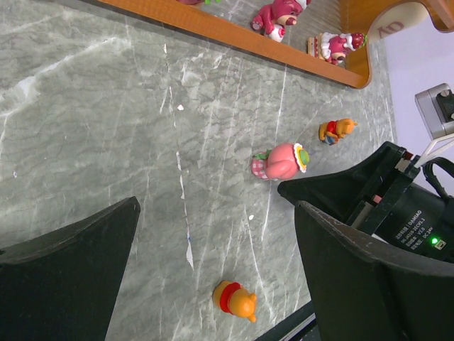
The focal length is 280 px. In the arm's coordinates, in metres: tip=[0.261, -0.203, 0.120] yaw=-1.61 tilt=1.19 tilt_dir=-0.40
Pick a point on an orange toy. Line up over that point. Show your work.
Orange toy: pixel (235, 301)
Spot straight below the gripper: (132, 209)
Error right in the image ~ 0.086 m
Error up in the image ~ -0.080 m
Image right, in the arm's axes = (cos(yaw), sin(yaw)) = (cos(-1.61), sin(-1.61)) = (-0.039, -0.999)
Image up, in the arm's axes = (-sin(yaw), cos(yaw)) = (0.999, -0.039)
Move = error right * image right + error up * image up = 0.086 * (-0.039, -0.999) + (-0.080) * (0.999, -0.039) = (-0.083, -0.083) m
New position = tip + move = (0.261, -0.203) + (-0.083, -0.083) = (0.178, -0.286) m
Length of the move = sqrt((-0.083)**2 + (-0.083)**2) = 0.117 m
Lined up before moving (within 0.02 m)? 0.117 >= 0.02, so no
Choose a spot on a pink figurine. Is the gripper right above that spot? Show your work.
Pink figurine: pixel (279, 163)
Spot straight below the gripper: (132, 209)
Error right in the image ~ 0.130 m
Error up in the image ~ 0.050 m
Image right, in the arm's axes = (cos(yaw), sin(yaw)) = (cos(-1.61), sin(-1.61)) = (-0.039, -0.999)
Image up, in the arm's axes = (-sin(yaw), cos(yaw)) = (0.999, -0.039)
Move = error right * image right + error up * image up = 0.130 * (-0.039, -0.999) + 0.050 * (0.999, -0.039) = (0.045, -0.132) m
New position = tip + move = (0.261, -0.203) + (0.045, -0.132) = (0.306, -0.335) m
Length of the move = sqrt(0.045**2 + (-0.132)**2) = 0.139 m
Lined up (within 0.02 m)? 0.139 >= 0.02, so no
